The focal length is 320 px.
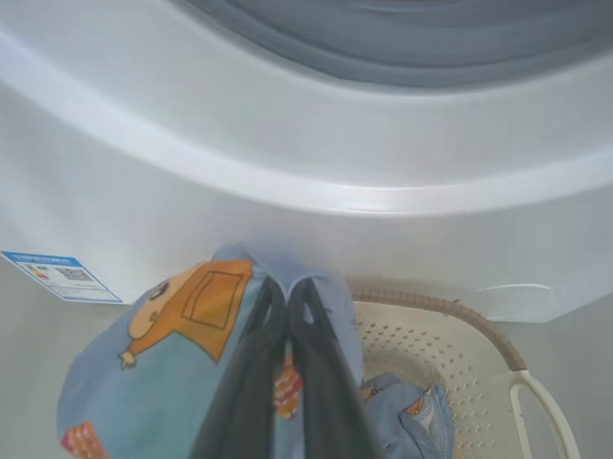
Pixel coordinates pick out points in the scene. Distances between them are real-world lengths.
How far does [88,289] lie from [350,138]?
0.310 m

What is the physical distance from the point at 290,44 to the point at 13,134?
140 mm

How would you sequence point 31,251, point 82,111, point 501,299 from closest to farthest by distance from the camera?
point 82,111
point 31,251
point 501,299

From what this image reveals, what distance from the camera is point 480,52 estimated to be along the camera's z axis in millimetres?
137

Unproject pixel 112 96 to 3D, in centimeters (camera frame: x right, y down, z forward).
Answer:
(-9.2, -6.3, 14.9)

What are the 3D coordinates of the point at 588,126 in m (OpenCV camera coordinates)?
(0.145, -0.053, 0.167)

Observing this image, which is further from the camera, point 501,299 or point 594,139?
point 501,299

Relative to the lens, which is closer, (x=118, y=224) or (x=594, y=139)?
(x=594, y=139)

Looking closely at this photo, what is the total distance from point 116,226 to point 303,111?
153mm

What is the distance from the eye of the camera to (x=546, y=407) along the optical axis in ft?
0.747

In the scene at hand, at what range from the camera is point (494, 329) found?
262 millimetres

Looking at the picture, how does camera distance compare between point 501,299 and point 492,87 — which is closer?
point 492,87

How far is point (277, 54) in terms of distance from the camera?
0.451 feet

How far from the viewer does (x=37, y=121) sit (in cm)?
14.4

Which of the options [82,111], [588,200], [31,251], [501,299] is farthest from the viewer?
[501,299]

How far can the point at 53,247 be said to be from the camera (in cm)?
24.8

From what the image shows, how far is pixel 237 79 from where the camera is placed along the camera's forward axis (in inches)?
5.77

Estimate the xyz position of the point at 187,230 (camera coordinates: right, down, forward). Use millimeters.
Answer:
(-83, 1, 224)

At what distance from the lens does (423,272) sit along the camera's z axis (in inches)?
10.97

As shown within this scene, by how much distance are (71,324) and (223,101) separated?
352 mm

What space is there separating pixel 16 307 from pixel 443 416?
47.0cm

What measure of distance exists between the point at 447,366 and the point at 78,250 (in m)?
0.331

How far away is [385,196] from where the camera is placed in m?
0.209
